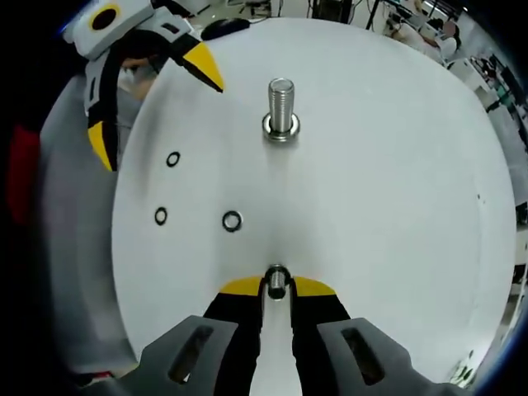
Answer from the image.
[request] I'm curious how wide the small steel washer at <232, 214> is. Measure in cm. Digits only.
[reply] 1.9
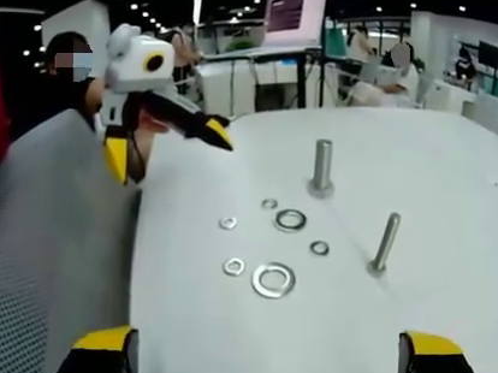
[request] I'm curious how wide the washer at <268, 292> is. Measure in cm. Digits only.
[reply] 3.6
